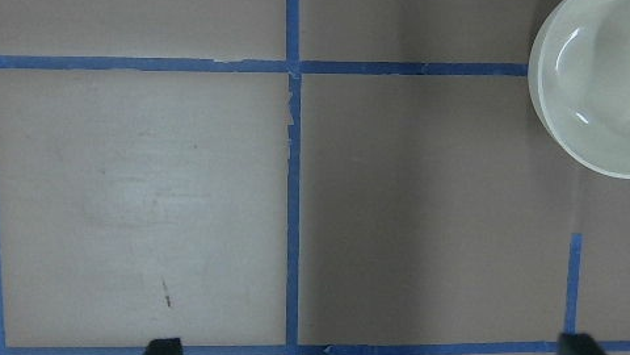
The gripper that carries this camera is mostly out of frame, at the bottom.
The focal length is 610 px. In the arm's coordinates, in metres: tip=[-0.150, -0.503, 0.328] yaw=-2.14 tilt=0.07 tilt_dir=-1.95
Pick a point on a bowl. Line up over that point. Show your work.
Bowl: at (613, 100)
Going straight down, the gripper lands at: (310, 160)
Gap right in the picture ≈ 0.246 m
Gap up in the picture ≈ 0.042 m
Picture right, in the arm's axes = (cos(yaw), sin(yaw)) = (cos(-2.14), sin(-2.14)) = (-0.539, -0.842)
Picture up, in the arm's axes = (-sin(yaw), cos(yaw)) = (0.842, -0.539)
Move = gap right × picture right + gap up × picture up = 0.246 × (-0.539, -0.842) + 0.042 × (0.842, -0.539) = (-0.097, -0.230) m
Target = tip + move = (-0.150, -0.503) + (-0.097, -0.230) = (-0.247, -0.733) m
Distance to move = √((-0.097)² + (-0.230)²) = 0.250 m
Lined up before the move (within 0.02 m)? 0.250 ≥ 0.02, so no
